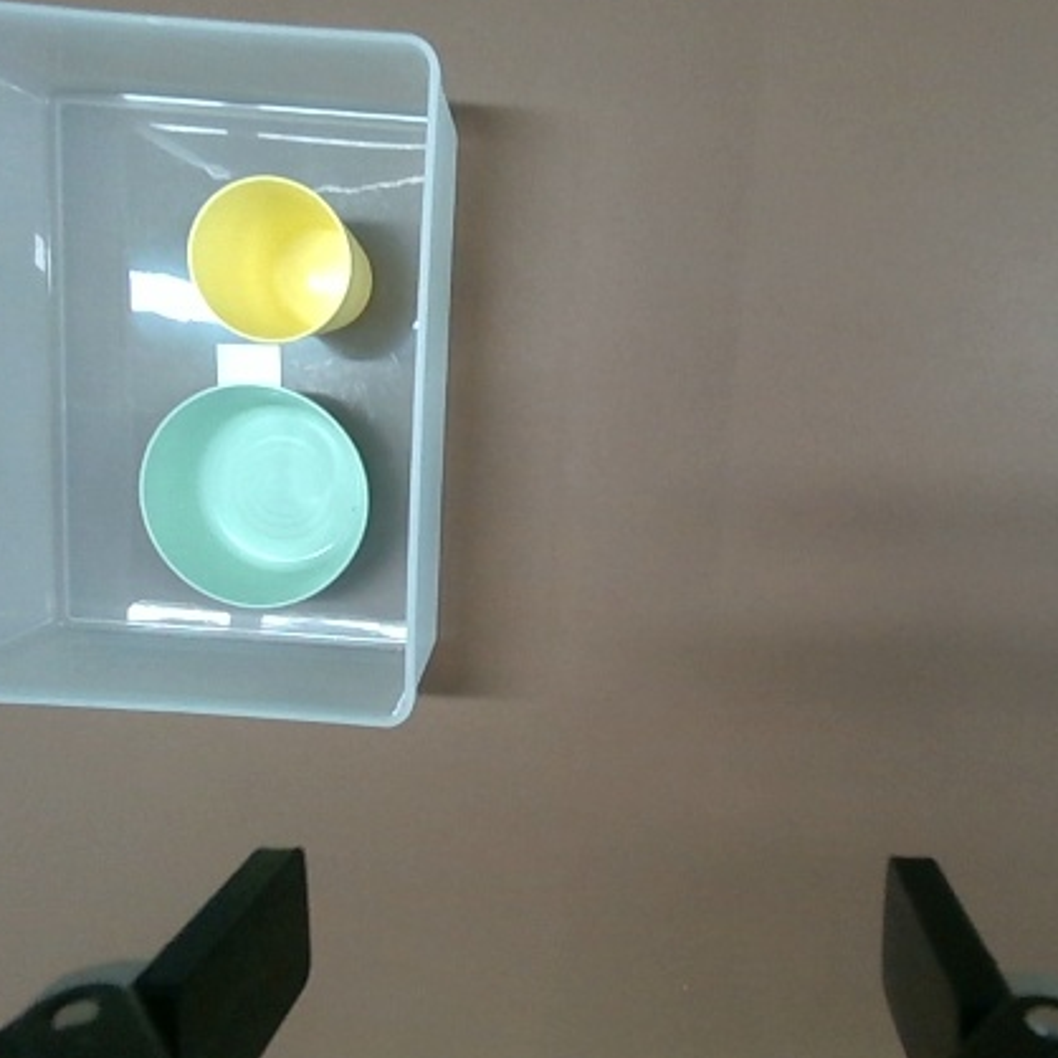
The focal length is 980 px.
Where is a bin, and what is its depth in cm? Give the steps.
Position in the image: (429, 375)
Opposite edges: (145, 709), (173, 18)
Apparent size = √((173 − 145)² + (709 − 18)²) = 692 px
True size ≈ 32.3 cm
Depth = focal length × true size / apparent size = 980 × 32.3 / 692 = 45.7 cm
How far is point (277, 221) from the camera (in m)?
0.513
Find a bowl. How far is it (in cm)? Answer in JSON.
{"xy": [251, 497], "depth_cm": 56.1}
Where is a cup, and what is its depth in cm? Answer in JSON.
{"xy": [272, 254], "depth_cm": 53.3}
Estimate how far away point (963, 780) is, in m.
0.600
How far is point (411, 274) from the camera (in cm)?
54.8
